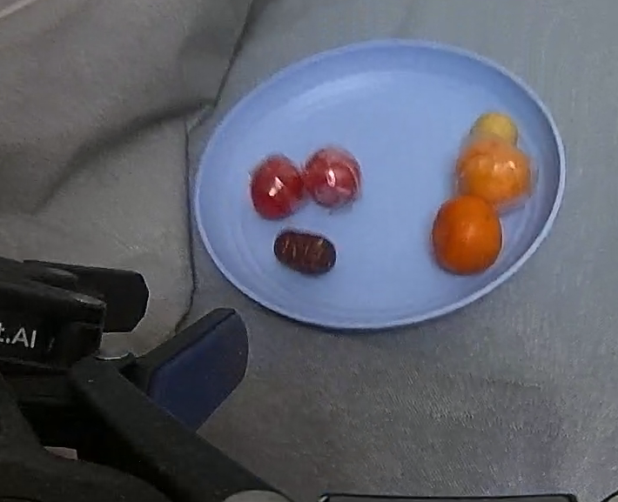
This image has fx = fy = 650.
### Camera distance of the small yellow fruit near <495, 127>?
340 mm

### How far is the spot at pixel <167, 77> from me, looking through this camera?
378 mm

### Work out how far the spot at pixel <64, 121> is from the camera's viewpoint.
325 mm

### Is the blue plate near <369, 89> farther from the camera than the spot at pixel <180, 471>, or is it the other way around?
the blue plate near <369, 89>

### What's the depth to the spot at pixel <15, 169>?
310 mm

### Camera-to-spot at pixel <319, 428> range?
296 mm

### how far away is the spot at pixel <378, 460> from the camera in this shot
280 mm

